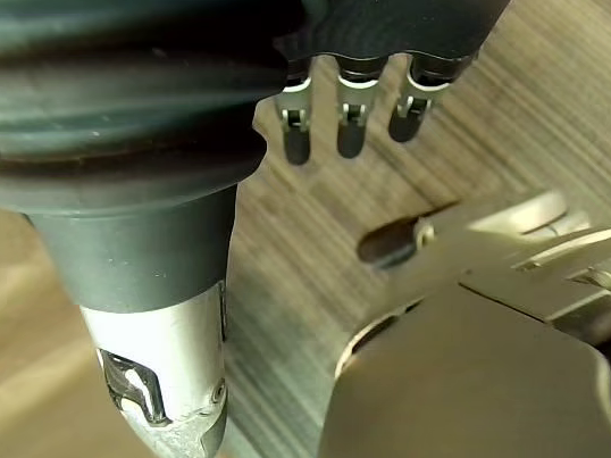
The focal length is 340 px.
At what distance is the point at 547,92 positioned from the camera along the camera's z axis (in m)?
0.523

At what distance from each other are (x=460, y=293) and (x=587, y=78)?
0.544 meters

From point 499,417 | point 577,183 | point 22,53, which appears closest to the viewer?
point 22,53

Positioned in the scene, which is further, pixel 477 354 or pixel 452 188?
pixel 452 188

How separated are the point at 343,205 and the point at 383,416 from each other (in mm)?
470

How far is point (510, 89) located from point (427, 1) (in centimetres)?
56.0

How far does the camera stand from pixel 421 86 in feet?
0.484

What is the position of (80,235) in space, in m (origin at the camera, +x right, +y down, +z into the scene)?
(-0.033, 0.001, 0.048)

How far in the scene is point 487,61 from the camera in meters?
0.543

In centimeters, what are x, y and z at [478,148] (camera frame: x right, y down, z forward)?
(26.5, -12.4, 53.9)

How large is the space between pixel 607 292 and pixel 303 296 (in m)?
0.480

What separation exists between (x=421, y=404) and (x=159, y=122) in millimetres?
117

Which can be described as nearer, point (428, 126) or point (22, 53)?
point (22, 53)

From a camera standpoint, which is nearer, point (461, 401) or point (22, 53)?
point (22, 53)

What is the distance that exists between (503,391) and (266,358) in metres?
0.540

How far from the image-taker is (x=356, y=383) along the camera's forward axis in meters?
0.153

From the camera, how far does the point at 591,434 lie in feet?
0.289

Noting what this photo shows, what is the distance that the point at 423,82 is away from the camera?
14.3 centimetres

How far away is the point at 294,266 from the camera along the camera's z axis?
59.7 centimetres

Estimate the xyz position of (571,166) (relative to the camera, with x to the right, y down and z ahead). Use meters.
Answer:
(0.383, -0.090, 0.512)

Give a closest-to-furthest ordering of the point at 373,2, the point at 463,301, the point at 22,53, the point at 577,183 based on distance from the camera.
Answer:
1. the point at 22,53
2. the point at 373,2
3. the point at 463,301
4. the point at 577,183

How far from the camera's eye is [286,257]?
23.67 inches

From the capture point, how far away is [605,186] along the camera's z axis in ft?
1.644
